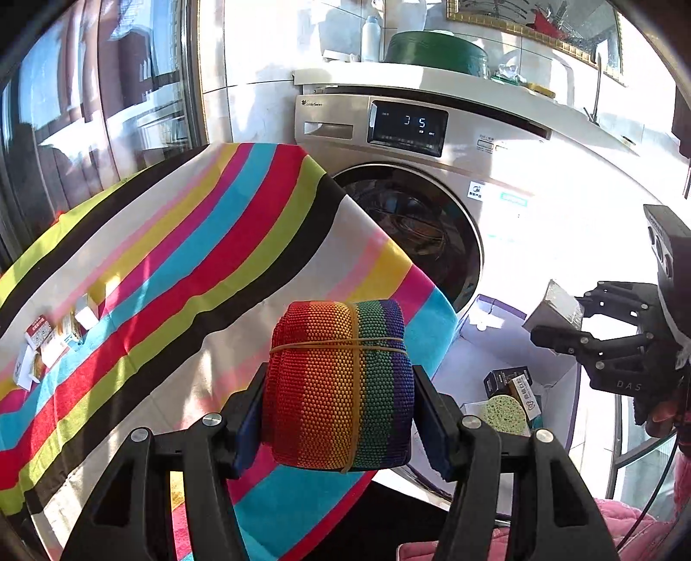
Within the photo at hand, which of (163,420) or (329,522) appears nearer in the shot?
(329,522)

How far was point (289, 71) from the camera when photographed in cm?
54.5

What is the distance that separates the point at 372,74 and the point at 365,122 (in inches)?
5.96

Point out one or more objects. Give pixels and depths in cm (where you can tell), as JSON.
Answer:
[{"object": "rainbow beaded roll", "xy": [339, 389], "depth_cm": 8.7}, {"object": "grey box", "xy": [557, 307]}]

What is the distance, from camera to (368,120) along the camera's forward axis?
52.7cm

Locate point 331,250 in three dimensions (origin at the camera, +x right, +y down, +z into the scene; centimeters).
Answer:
(-1.5, -6.9, 40.5)

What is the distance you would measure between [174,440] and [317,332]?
0.216ft

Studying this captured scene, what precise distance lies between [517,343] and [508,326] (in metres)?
0.042

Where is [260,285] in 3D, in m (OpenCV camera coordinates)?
(-0.124, -0.015, 0.397)

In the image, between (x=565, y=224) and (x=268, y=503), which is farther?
(x=565, y=224)

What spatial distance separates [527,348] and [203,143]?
36.03 inches

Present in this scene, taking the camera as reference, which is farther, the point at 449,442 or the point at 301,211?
the point at 301,211

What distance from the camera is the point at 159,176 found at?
433 mm

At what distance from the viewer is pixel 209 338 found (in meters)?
0.324

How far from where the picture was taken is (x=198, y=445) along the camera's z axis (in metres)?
0.060

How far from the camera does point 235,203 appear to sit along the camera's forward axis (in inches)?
17.91

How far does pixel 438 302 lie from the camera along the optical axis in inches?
14.64

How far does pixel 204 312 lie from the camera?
35.8 centimetres
